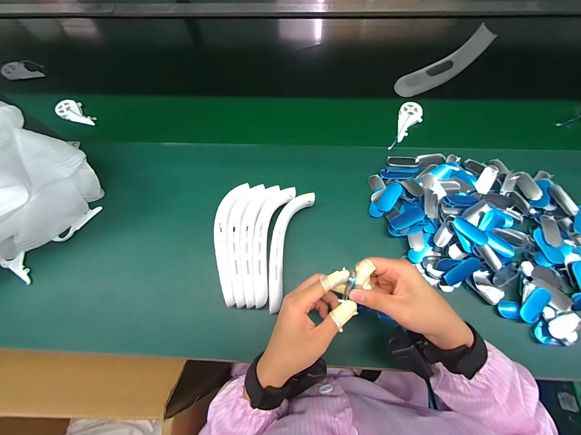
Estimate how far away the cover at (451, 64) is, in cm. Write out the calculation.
Edges: (399, 96), (493, 33)
Actual span ≈ 24.5 cm
Span in pixels = sqrt((493 - 399)^2 + (96 - 33)^2) = 113 px
Focal length ≈ 250 px
Distance = focal length * actual span / span in pixels = 250 * 24.5 / 113 = 54.2 cm
